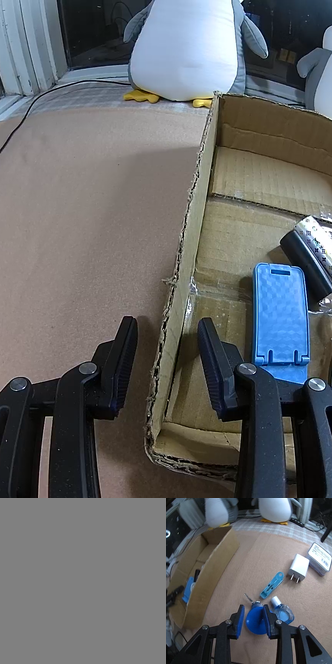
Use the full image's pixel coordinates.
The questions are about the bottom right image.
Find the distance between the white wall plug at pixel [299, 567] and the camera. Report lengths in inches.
Approximately 5.0 in.
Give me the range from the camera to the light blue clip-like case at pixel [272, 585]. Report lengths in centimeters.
Approximately 13.1 cm.
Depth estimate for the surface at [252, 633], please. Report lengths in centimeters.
Approximately 12.4 cm.
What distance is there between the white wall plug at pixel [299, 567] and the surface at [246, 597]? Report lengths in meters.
Approximately 0.118 m.
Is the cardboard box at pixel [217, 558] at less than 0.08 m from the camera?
No.
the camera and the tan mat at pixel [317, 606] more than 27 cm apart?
No.
